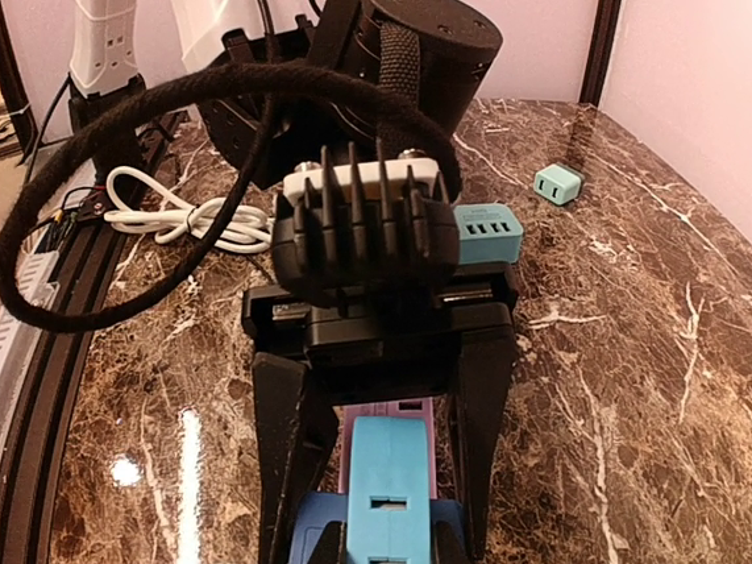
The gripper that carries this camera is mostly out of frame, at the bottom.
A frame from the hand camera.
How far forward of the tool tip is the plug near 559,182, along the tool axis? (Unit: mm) 391 mm
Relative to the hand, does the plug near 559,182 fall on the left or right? Right
